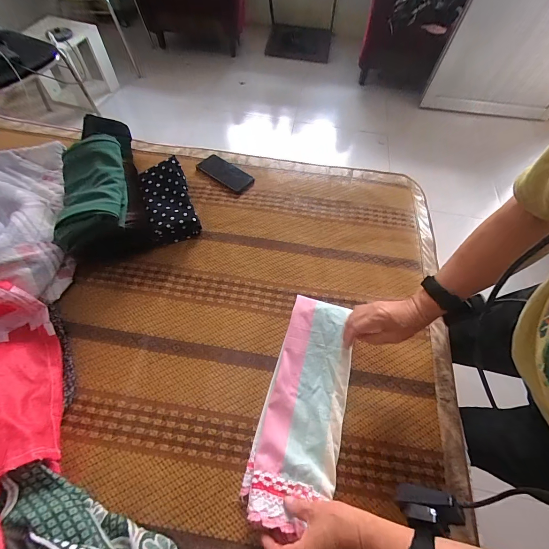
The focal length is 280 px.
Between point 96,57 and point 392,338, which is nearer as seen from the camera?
point 392,338

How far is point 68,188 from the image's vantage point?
63.3 centimetres

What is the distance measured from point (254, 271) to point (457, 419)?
496 millimetres

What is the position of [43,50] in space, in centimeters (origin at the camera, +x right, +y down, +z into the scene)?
(-108.1, -104.8, 131.9)

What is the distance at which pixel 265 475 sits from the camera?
1.435 feet

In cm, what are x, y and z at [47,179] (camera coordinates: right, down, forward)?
(-59.3, -24.6, 73.5)

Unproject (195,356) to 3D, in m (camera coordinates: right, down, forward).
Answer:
(-0.154, 0.162, 0.554)

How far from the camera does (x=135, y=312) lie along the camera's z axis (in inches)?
23.41

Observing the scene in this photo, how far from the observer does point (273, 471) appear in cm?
44.2

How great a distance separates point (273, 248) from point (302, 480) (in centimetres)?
46.4

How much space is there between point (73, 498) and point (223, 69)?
8.467ft

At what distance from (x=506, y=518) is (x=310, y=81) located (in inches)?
111.36

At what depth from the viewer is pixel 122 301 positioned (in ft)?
1.995

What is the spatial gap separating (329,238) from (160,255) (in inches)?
16.41

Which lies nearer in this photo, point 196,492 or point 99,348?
point 196,492

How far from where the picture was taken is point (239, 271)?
0.656 metres

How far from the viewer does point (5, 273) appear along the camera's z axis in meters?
0.538

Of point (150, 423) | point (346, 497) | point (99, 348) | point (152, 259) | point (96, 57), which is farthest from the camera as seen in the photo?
point (96, 57)

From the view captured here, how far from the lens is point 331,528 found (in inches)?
13.72

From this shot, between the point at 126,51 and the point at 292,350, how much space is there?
87.75 inches

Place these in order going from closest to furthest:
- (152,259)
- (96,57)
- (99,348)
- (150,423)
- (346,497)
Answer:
(346,497) < (150,423) < (99,348) < (152,259) < (96,57)

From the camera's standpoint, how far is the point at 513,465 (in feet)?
1.426

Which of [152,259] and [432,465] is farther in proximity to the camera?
[152,259]
